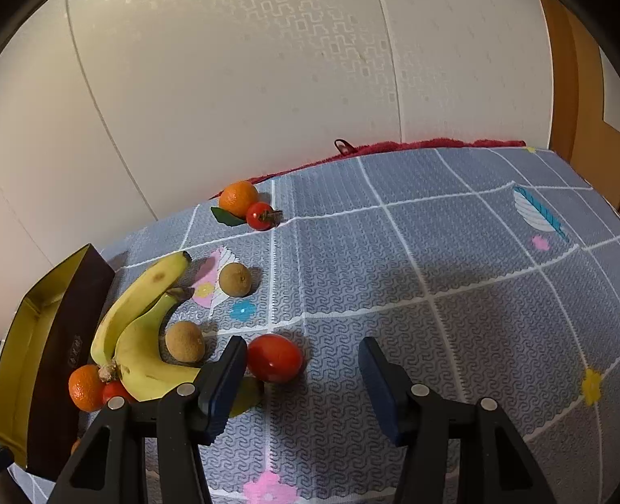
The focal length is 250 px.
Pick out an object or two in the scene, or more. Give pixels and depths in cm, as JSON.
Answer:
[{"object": "green leaf", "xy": [228, 217], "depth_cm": 23.7}, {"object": "red tomato", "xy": [274, 358], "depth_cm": 11.4}]

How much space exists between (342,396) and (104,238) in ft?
1.614

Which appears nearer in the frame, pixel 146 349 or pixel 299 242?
pixel 146 349

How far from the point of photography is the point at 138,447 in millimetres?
47

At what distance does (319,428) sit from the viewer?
0.337 ft

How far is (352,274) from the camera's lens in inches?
6.80

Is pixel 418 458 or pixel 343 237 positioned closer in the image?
pixel 418 458

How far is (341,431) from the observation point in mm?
99

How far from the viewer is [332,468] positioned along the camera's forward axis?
0.278 ft

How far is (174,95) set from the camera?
0.781 ft

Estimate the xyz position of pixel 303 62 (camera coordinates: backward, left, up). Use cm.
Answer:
(-23.7, 0.5, 23.0)

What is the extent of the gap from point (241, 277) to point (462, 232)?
179mm

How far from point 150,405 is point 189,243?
0.702ft

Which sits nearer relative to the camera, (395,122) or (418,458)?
(418,458)

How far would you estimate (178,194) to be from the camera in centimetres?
33.5

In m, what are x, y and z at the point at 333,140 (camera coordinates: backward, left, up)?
(-0.312, -0.032, 0.151)

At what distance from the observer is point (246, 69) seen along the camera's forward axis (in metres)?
0.235

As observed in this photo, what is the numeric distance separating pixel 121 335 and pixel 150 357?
0.127ft
